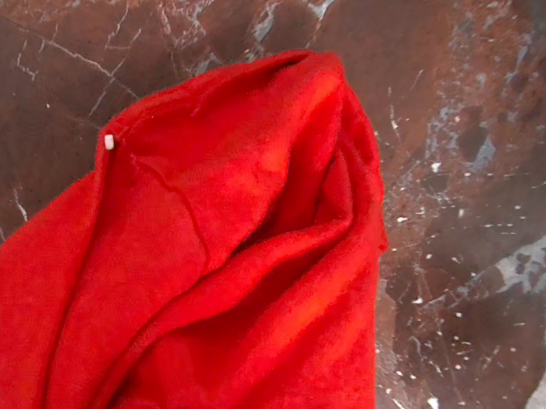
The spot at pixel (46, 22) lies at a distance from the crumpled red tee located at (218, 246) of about 13 cm.
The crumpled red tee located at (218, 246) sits 14 cm from the camera.
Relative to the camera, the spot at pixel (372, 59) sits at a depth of 23 cm.
